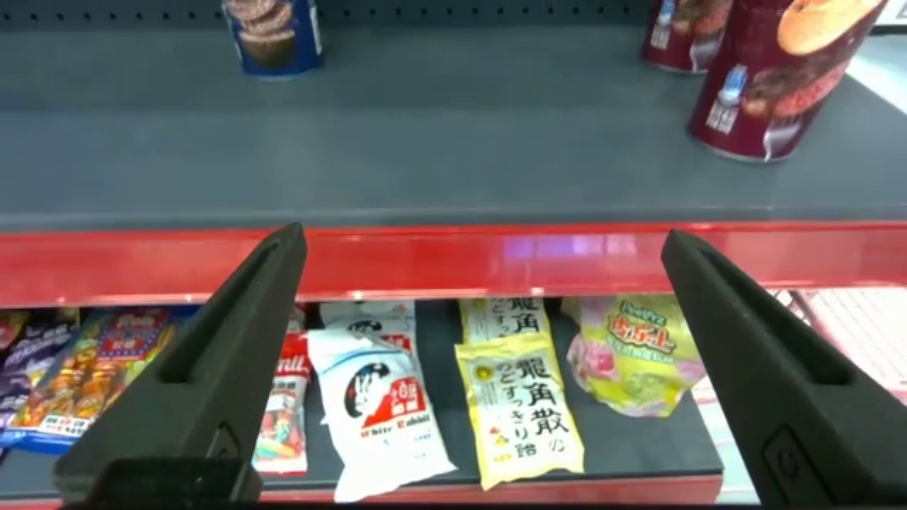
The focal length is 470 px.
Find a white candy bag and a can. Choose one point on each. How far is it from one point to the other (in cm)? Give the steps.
White candy bag: at (379, 415), depth ≈ 54.5 cm
Can: at (791, 43), depth ≈ 23.7 cm
Offset in the image plane ≈ 38.7 cm
Depth offset = 54.5 - 23.7 = 30.8 cm
Distance = √(offset in the image plane² + depth offset²) = √(38.7² + 30.8²) = 49.5 cm
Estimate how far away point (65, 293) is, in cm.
24.4
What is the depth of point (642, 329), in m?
0.524
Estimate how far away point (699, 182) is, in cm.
26.4
